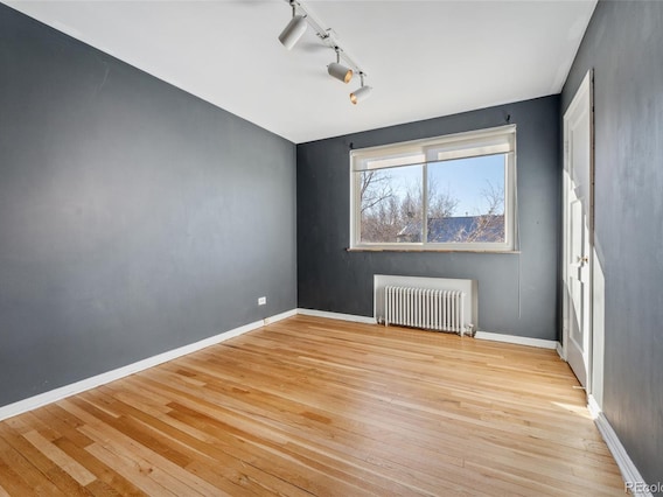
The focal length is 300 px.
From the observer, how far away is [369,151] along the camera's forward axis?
4267 millimetres

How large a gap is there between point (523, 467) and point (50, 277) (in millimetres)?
3155

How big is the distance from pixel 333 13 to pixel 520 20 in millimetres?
1316

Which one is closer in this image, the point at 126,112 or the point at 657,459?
the point at 657,459

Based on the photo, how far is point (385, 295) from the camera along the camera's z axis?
4032mm

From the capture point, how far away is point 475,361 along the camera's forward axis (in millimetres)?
2863

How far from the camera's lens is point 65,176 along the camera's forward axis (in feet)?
7.20

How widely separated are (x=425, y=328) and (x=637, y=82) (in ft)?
9.86

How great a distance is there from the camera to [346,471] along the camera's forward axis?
57.9 inches

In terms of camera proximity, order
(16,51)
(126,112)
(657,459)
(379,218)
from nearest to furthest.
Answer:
(657,459), (16,51), (126,112), (379,218)

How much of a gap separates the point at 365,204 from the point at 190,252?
8.05 ft

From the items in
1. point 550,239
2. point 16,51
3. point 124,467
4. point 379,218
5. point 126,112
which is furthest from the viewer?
point 379,218

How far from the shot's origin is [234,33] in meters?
2.21

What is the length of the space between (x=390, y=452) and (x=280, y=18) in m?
2.82

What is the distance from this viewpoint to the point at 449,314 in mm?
3638

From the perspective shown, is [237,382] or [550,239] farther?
[550,239]

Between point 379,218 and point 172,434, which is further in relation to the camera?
point 379,218

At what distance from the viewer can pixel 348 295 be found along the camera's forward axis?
4.38m

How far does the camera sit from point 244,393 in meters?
2.25

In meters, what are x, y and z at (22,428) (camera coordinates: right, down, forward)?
(-1.90, 1.11, 1.81)

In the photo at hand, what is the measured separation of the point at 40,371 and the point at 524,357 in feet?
13.2

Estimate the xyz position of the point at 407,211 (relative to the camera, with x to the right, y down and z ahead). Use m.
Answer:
(1.04, -0.50, 4.09)

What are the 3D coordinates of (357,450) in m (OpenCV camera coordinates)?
(0.14, 1.10, 1.62)
